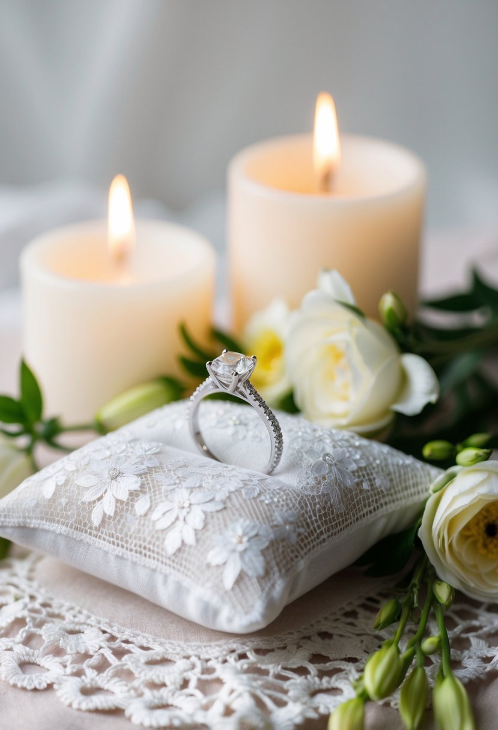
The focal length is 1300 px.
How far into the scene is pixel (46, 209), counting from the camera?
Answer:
532mm
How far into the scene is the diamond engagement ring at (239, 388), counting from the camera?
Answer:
308mm
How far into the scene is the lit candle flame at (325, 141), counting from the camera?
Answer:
417mm
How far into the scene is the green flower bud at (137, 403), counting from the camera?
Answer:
371mm
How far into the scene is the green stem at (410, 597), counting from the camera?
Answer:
308mm
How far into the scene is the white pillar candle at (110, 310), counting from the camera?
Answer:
377mm
